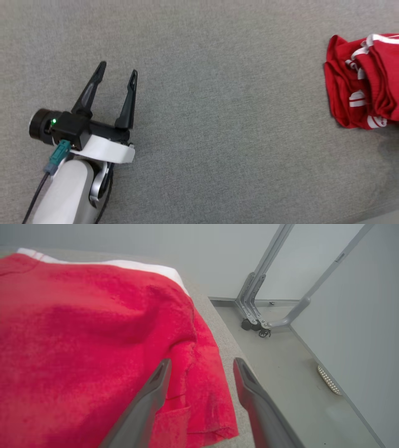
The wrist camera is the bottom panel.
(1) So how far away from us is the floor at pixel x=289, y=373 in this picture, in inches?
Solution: 28.6
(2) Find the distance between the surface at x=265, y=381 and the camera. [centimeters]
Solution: 65.2
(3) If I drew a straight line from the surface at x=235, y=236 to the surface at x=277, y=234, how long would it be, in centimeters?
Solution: 20.4
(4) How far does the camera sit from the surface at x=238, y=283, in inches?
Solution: 32.4
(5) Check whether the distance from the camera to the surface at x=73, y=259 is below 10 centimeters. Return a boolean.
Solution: False
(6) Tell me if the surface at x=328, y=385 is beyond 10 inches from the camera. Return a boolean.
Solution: True
